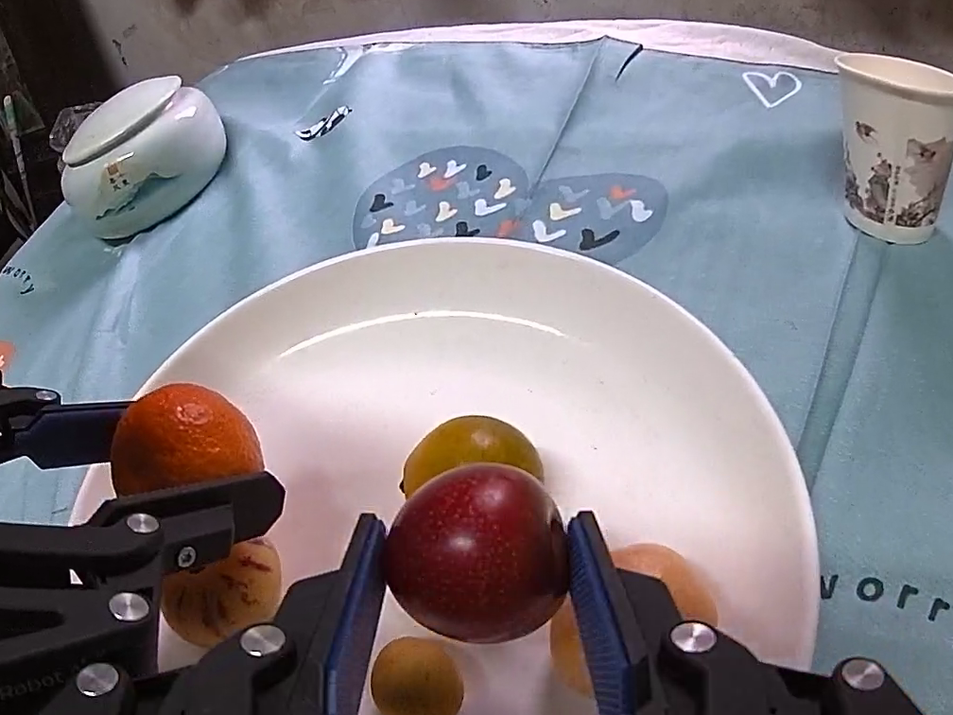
Is the paper cup sitting left or right of the red fruit at column 475, row 556 in the photo? right
The paper cup is staying where it is; to get the red fruit at column 475, row 556 there, must it go farther from the camera or closer to it? farther
To get the red fruit at column 475, row 556 to the paper cup, which way does it have to go in the frame: down or up? up
The red fruit at column 475, row 556 narrower than 2 cm? Reply YES or NO. NO
